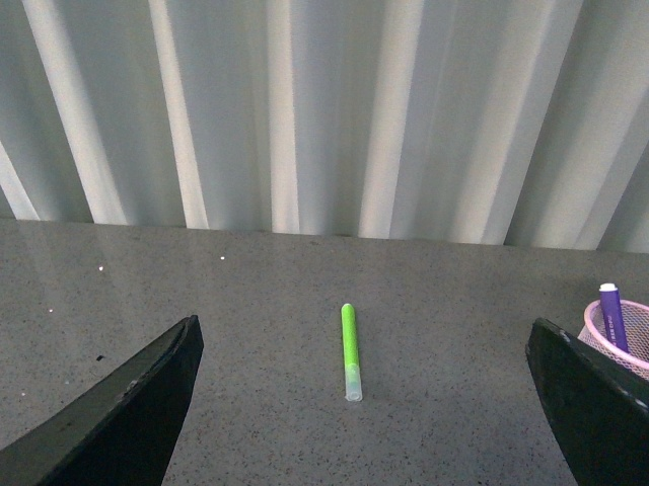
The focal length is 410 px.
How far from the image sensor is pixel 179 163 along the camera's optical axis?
0.608 m

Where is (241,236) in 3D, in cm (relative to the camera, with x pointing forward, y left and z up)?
(66.3, 13.5, 2.0)

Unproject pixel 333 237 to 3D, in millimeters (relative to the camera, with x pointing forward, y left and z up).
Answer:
(674, -15, 19)

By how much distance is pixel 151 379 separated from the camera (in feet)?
0.246

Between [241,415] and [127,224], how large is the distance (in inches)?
17.71

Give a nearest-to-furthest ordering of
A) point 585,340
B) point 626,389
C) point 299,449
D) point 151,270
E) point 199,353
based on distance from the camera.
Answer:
1. point 626,389
2. point 199,353
3. point 299,449
4. point 585,340
5. point 151,270

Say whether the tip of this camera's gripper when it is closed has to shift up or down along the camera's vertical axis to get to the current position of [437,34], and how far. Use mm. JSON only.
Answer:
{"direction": "up", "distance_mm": 297}

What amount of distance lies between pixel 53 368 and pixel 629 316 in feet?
1.930

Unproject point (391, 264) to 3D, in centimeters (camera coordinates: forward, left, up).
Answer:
(61.1, -10.2, -2.4)

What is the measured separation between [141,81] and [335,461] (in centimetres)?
55.7

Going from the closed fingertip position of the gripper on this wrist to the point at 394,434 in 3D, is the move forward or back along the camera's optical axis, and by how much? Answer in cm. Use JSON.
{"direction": "forward", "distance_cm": 26.3}

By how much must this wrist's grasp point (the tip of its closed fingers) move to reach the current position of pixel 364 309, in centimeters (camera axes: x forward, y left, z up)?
(41.5, -4.2, -5.6)

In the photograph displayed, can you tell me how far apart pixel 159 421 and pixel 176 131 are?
22.29 inches

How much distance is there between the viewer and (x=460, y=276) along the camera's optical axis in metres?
0.592

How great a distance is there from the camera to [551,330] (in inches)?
3.60

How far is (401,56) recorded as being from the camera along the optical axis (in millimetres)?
517

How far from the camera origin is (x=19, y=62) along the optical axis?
1.878ft

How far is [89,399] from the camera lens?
0.068 meters

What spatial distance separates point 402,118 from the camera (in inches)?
22.04

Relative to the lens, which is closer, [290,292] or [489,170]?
[290,292]

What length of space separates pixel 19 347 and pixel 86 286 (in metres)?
0.114

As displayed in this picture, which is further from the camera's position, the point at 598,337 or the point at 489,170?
the point at 489,170

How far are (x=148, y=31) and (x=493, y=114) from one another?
1.601 feet

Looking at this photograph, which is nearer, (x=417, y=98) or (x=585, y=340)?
(x=585, y=340)

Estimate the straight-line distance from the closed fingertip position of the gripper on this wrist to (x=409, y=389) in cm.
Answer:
34.0

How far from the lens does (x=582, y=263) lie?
25.19 inches

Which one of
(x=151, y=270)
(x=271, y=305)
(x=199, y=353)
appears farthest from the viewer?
(x=151, y=270)
